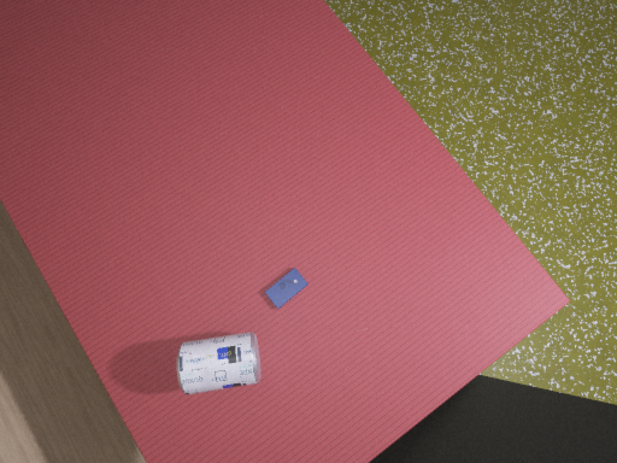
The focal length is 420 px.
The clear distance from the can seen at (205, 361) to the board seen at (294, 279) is 2.1 inches.
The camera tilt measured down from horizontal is 76 deg.
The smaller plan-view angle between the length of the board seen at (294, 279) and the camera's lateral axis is 39 deg.
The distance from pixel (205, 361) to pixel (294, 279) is 7.3 inches.
